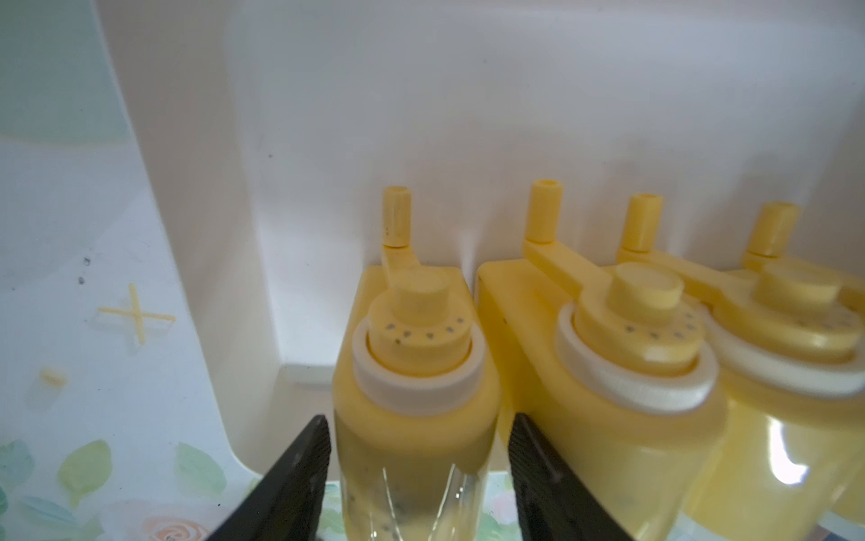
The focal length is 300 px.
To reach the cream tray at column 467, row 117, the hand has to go right.
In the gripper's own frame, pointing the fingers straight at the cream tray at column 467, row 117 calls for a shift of 0.018 m right and 0.081 m up.
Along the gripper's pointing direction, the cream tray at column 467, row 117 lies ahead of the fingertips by 0.071 m.
